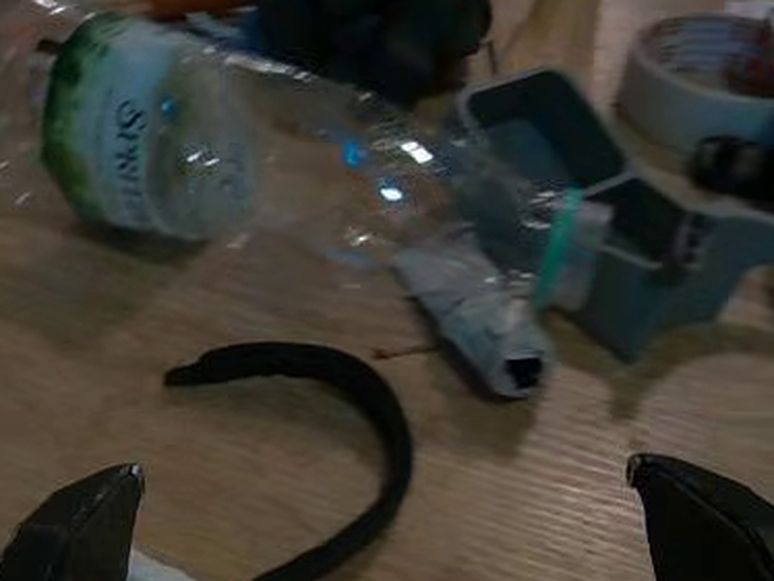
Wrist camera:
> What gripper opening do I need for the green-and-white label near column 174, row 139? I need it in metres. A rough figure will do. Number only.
0.07
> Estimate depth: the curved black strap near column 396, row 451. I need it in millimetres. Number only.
241
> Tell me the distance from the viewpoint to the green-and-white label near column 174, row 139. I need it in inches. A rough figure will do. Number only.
11
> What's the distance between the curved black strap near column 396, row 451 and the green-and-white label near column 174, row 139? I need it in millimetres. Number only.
128
